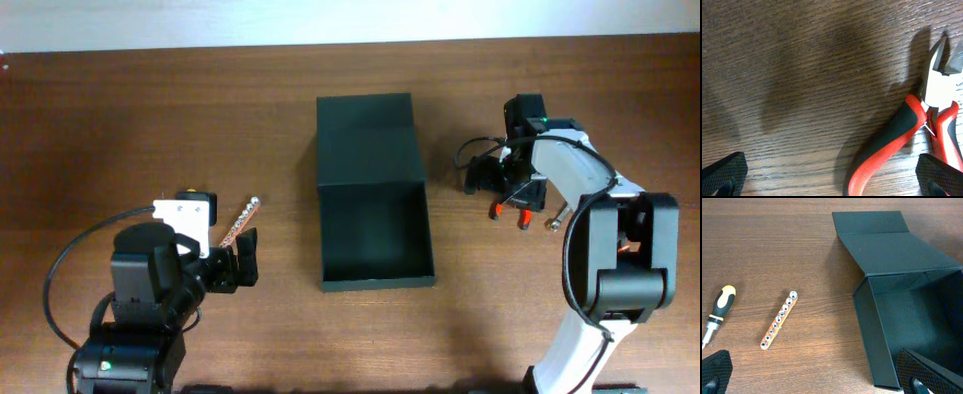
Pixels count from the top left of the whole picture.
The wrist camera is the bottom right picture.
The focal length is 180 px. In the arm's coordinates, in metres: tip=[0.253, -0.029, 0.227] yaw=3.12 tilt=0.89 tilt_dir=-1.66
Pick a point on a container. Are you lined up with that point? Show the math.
Container: pixel (896, 250)
Going straight down, the gripper lands at: (802, 371)
Error right in the image ≈ 0.195 m
Error up in the image ≈ 0.244 m
Image right, in the arm's axes = (cos(yaw), sin(yaw)) = (cos(3.12), sin(3.12)) = (-1.000, 0.022)
Image up, in the arm's axes = (-sin(yaw), cos(yaw)) = (-0.022, -1.000)
Move = error right × image right + error up × image up = 0.195 × (-1.000, 0.022) + 0.244 × (-0.022, -1.000) = (-0.200, -0.240) m
Goal = tip + move = (0.253, -0.029) + (-0.200, -0.240) = (0.053, -0.269) m
Length of the move = √((-0.200)² + (-0.240)²) = 0.312 m
Lined up (within 0.02 m)? 0.312 ≥ 0.02, so no
